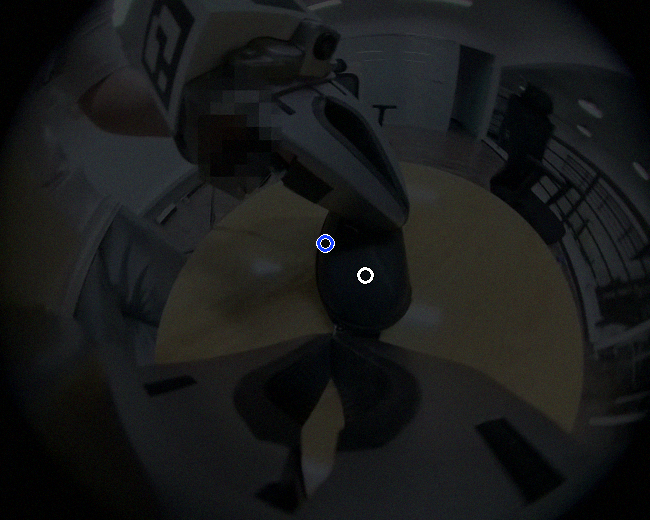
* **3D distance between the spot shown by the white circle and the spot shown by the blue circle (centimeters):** 4.2
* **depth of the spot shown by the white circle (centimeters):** 10.2
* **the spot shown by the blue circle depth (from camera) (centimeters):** 12.3
